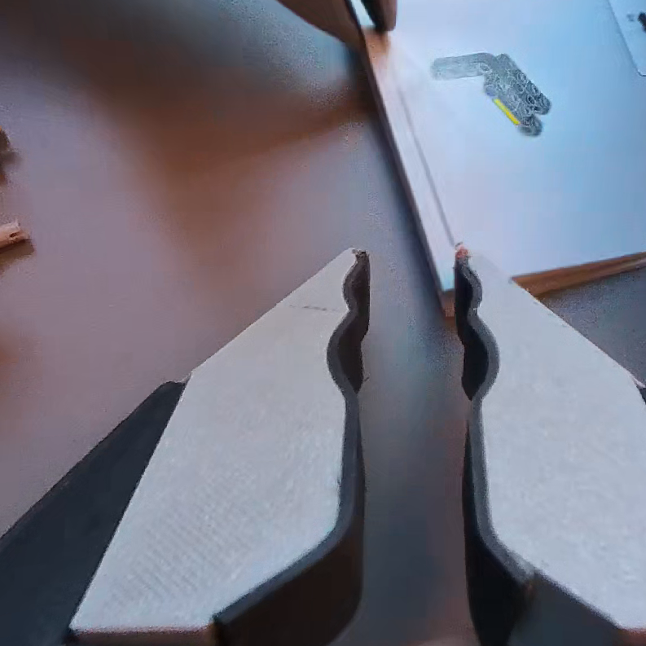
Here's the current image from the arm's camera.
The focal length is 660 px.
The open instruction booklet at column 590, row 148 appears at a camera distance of 0.174 metres.
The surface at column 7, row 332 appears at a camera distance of 0.168 metres.
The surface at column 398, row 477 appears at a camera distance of 0.152 metres.
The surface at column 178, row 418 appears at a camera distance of 0.093 metres.
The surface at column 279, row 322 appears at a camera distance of 0.111 metres.
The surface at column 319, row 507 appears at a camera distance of 0.077 metres.
